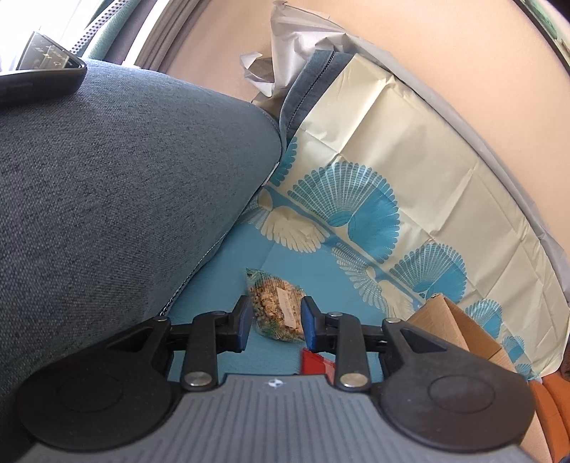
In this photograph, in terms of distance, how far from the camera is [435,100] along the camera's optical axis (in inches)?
19.17

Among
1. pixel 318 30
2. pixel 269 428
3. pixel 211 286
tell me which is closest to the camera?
pixel 269 428

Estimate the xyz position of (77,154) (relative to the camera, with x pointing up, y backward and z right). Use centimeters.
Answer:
(2.7, -6.5, -6.5)

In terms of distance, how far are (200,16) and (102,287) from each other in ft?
2.920

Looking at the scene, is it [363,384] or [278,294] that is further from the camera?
[278,294]

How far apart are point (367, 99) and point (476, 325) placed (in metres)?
0.496

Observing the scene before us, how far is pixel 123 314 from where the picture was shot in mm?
89

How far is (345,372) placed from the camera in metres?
0.063

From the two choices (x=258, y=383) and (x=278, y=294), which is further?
(x=278, y=294)

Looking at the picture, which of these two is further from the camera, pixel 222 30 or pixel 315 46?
pixel 222 30

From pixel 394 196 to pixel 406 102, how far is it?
0.223m

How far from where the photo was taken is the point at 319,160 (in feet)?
1.669

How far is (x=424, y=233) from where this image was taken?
553 millimetres

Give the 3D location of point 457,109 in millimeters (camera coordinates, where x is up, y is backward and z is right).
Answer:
(385, -586, 540)

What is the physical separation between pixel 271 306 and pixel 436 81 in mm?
770

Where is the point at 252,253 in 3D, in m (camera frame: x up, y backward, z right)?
(-0.023, -0.384, -0.037)

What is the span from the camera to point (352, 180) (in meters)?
0.524

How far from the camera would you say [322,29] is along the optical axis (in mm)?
465

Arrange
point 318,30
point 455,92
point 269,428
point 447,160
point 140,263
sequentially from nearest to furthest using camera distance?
point 269,428
point 140,263
point 318,30
point 447,160
point 455,92

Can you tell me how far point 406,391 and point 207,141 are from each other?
17.9 centimetres

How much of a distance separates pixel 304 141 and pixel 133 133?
449 mm

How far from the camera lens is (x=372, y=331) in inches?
3.60

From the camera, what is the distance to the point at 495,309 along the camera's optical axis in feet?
1.970
